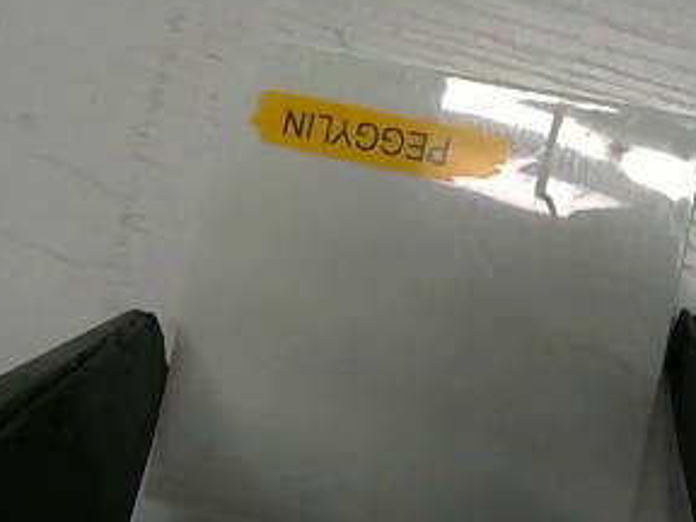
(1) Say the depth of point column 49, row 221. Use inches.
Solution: 6.8 inches or so.
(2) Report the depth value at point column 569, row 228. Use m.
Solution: The camera is 0.148 meters from point column 569, row 228.
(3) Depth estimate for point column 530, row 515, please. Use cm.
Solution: 14.9 centimeters from the camera.
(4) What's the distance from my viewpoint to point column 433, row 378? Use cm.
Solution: Somewhere near 15.3 centimeters.
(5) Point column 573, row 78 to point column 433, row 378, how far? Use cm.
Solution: About 5.3 centimeters.
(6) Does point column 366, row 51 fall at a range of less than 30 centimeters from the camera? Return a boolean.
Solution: true
